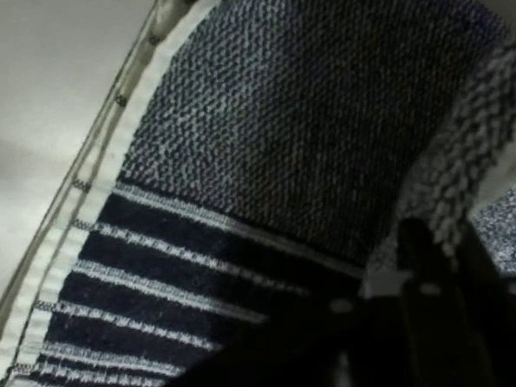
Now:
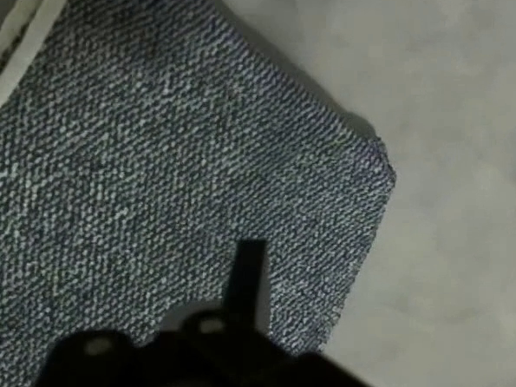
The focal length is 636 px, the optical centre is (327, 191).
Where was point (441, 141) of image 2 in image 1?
out of view
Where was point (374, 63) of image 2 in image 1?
out of view
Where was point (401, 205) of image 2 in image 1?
out of view
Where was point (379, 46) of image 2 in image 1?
out of view
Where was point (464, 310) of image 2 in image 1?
out of view
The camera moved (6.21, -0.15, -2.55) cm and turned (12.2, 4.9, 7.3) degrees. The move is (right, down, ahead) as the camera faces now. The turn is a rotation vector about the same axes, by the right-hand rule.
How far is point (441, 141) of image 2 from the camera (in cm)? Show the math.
In image 1: out of view, so can't triangulate
Estimated depth ≈ 38.9 cm
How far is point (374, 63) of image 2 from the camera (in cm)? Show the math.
In image 1: out of view, so can't triangulate
Estimated depth ≈ 35.9 cm
